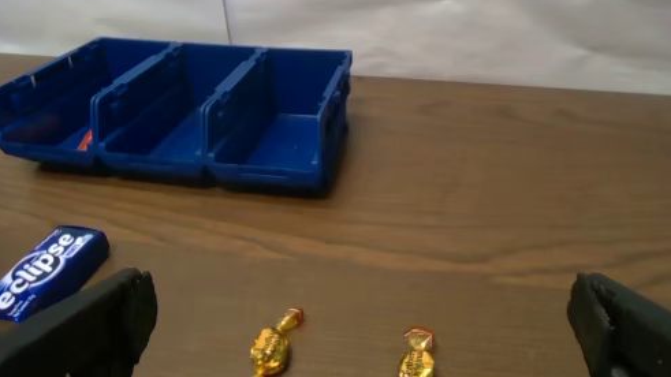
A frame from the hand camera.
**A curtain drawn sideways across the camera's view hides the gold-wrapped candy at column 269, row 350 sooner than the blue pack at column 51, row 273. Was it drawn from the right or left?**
right

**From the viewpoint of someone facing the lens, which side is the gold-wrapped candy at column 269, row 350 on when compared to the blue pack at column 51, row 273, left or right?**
left

